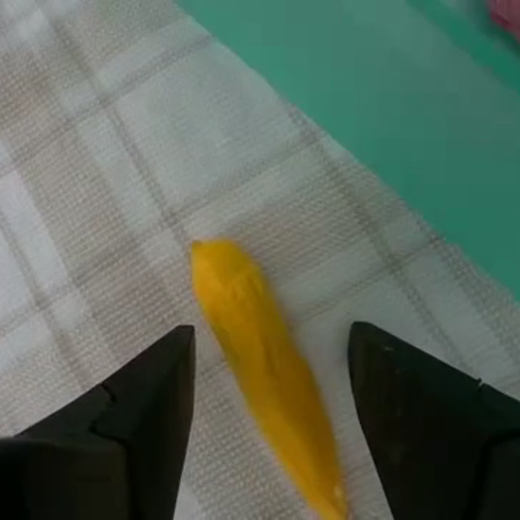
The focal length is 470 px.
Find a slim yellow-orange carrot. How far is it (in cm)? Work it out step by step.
Pixel: (239, 305)
Edge pixels: (243, 393), (306, 362)
Span in pixels = √((306 - 243)² + (393 - 362)²) = 70 px
True span ≈ 1.5 cm
Depth = focal length · true span / span in pixels = 470 · 1.5 / 70 = 10.1 cm
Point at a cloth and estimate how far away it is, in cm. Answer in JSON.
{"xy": [7, 145], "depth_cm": 12.0}
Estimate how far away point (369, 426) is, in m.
0.08
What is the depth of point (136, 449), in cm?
6.1
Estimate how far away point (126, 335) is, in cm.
11.1
